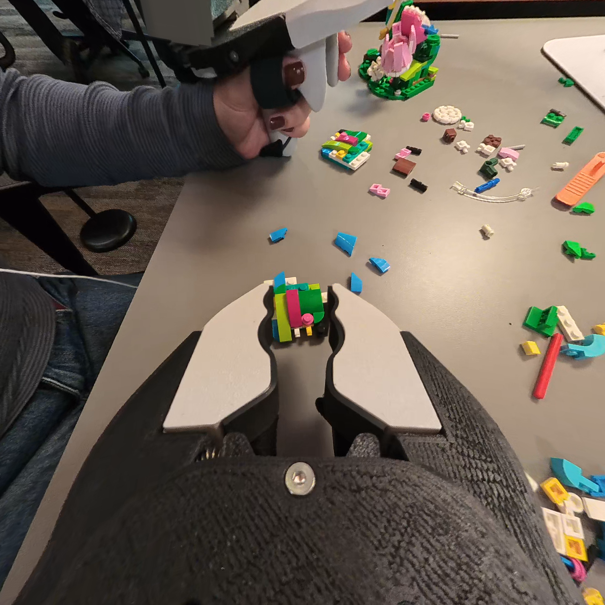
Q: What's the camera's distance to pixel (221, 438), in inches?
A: 2.5
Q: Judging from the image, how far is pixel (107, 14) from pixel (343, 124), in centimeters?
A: 253.6
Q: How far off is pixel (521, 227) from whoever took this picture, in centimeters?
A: 20.8
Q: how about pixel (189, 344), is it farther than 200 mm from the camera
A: No
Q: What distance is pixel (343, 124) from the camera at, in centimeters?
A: 28.2
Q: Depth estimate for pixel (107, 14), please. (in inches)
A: 65.1
